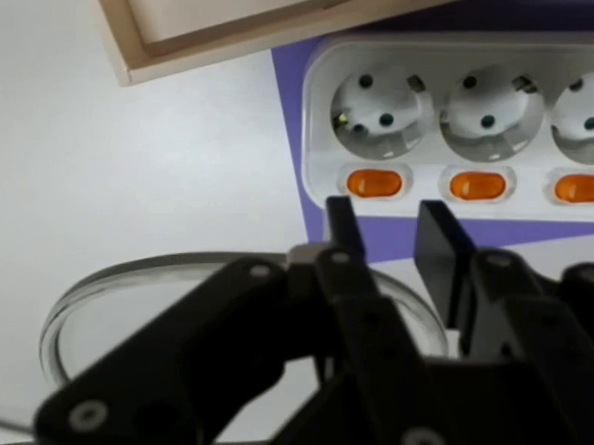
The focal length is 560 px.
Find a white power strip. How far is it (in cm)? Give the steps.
Position in the image: (321, 143)
Edges: (536, 222), (537, 35)
Size in pixels = sqrt((537 - 536)**2 + (222 - 35)**2) = 187 px
Real size ~ 7.7 cm
Depth = focal length * real size / size in pixels = 560 * 7.7 / 187 = 23.1 cm
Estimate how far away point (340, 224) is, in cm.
14.9
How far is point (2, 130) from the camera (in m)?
0.27
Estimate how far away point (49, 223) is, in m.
0.29
